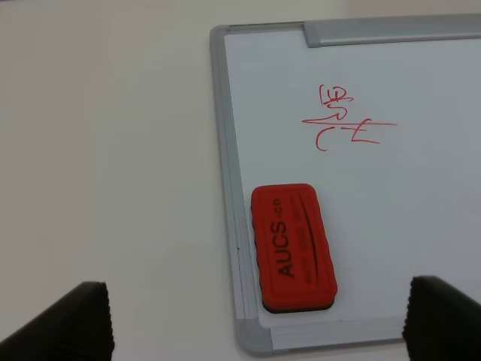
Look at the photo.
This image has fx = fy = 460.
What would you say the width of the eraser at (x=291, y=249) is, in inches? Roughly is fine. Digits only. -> 2
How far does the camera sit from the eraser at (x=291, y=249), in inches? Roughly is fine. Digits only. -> 15
